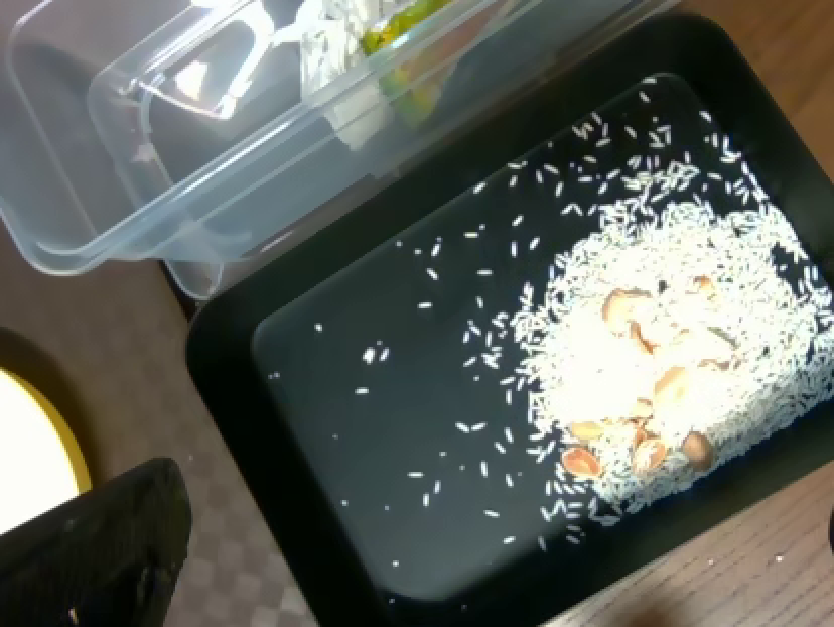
Operator question: how far should I jog the arm left/right and up/down to center on the napkin at (343, 11)? Reply in plain English.
Answer:
Move 7 cm left and 6 cm up.
Right or left: which way to slide the gripper toward the black tray at (367, 422)? Reply in plain English.
Answer:
Should be left.
How far forward, along the gripper's axis, is the napkin at (343, 11) from the tips of the jaws? Reply in plain English.
Answer:
Close to 25 cm.
fingertips to the black tray at (367, 422), forward component along the gripper's axis only? Reply in plain English.
Answer:
Still 18 cm.
